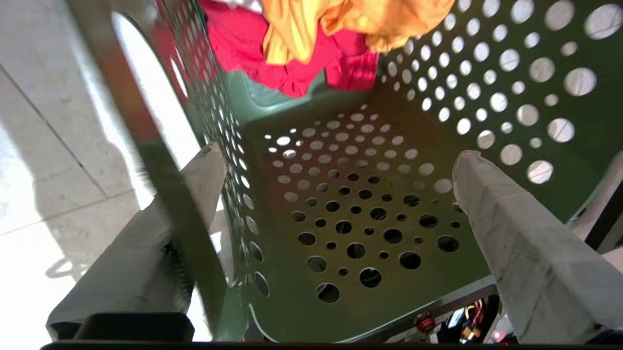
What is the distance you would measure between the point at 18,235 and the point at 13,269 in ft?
0.20

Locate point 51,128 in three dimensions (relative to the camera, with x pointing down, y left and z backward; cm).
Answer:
(-6.2, 34.1, -40.2)

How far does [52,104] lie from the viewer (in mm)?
392

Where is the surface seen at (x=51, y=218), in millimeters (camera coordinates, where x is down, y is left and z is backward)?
(61, 379, -445)

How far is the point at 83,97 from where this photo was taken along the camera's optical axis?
1.316 ft

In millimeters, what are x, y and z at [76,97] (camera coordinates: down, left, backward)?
(-101, 305, -399)

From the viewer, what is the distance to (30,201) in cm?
42.7

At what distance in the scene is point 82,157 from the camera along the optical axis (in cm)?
43.0

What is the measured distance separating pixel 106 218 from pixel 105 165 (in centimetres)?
8.8

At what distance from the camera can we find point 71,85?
1.283ft

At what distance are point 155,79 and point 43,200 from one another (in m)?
0.23

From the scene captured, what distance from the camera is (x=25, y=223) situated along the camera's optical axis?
43.5cm

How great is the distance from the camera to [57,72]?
0.38 metres

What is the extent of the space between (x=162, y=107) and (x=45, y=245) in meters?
0.27

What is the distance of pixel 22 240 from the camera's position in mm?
443

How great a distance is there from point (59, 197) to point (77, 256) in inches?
4.17

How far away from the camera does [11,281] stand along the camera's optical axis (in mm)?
459

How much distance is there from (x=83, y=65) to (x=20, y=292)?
0.37 meters
